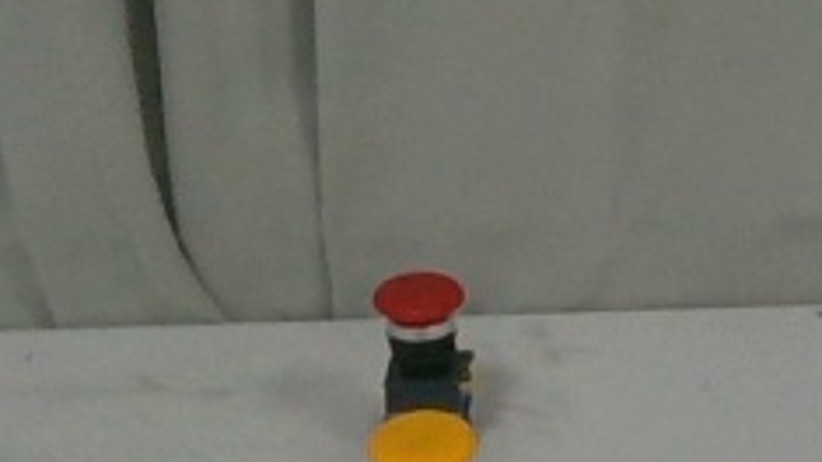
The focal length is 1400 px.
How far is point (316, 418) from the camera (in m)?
0.63
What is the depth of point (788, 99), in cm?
63.3
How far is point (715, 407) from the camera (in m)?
0.63
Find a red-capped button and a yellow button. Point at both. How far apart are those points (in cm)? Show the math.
Red-capped button: pixel (421, 295), depth ≈ 57.3 cm
Yellow button: pixel (421, 449), depth ≈ 47.9 cm
Gap in the image plane ≈ 5.9 cm
Depth gap = 57.3 - 47.9 = 9.4 cm
Straight-line distance = sqrt(gap in the image plane^2 + depth gap^2) = sqrt(5.9^2 + 9.4^2) = 11.1 cm
